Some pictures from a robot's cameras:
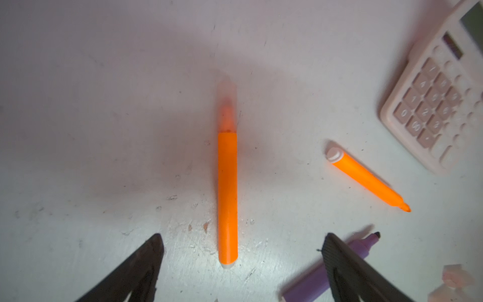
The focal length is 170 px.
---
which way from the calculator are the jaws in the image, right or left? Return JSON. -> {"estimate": "left"}
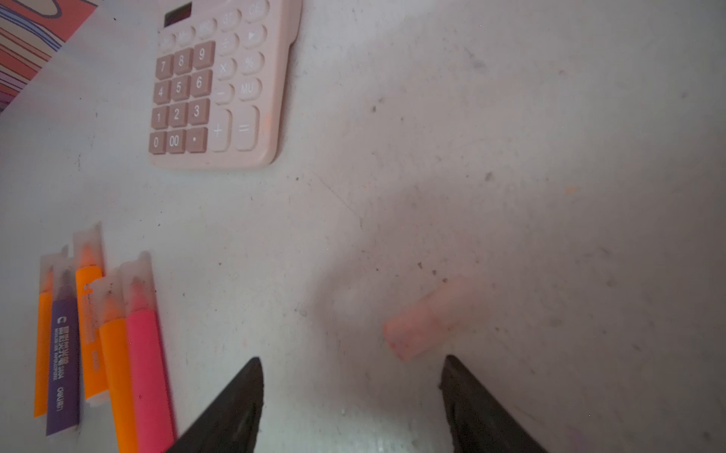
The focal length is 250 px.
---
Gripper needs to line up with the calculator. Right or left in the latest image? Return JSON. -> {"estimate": "left"}
